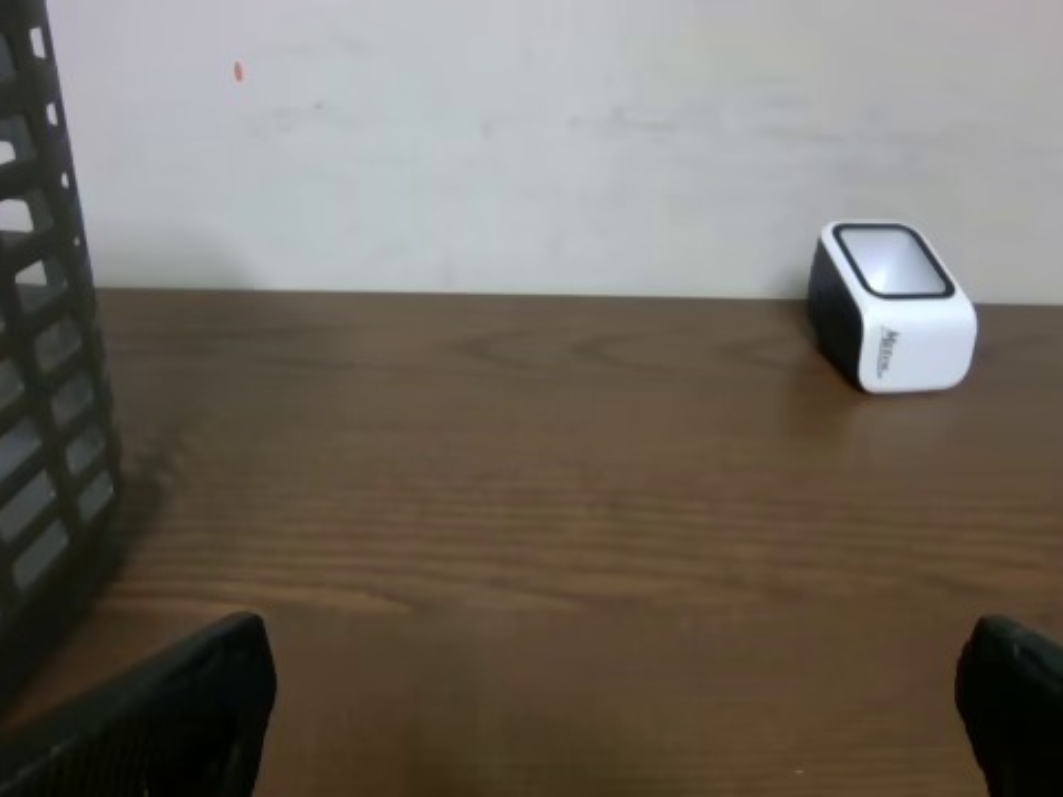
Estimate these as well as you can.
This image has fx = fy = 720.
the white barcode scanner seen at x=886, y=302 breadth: 12 centimeters.
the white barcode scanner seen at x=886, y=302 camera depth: 48 centimeters.
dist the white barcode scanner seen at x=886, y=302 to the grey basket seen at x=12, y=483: 47 centimeters.
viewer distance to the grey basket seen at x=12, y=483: 24 centimeters.
